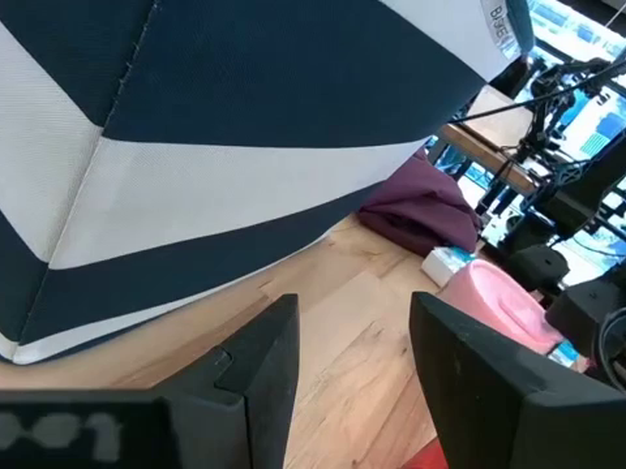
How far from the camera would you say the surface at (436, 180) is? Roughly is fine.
~56 cm
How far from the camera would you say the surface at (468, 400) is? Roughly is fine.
~7 cm
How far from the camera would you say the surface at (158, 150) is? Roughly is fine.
~13 cm
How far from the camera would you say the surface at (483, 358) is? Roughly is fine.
~7 cm
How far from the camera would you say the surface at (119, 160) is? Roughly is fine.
~13 cm
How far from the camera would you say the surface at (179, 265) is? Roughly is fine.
~22 cm
